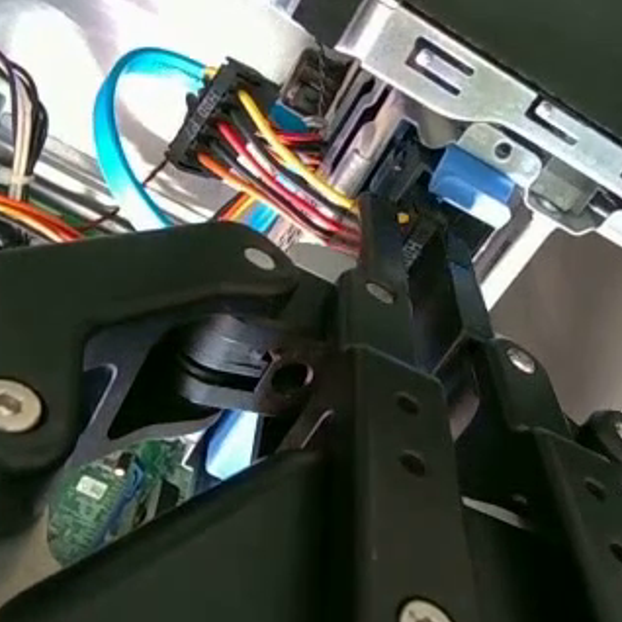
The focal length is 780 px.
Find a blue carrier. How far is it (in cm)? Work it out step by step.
Position in the image: (468, 186)
Opposite edges: (434, 166), (510, 206)
Apparent size = √((510 - 434)² + (206 - 166)²) = 86 px
Physical size ≈ 1.7 cm
Depth = focal length · physical size / apparent size = 780 · 1.7 / 86 = 15.4 cm
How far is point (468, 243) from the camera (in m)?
0.167
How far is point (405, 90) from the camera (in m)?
0.135
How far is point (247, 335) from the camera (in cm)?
10.7
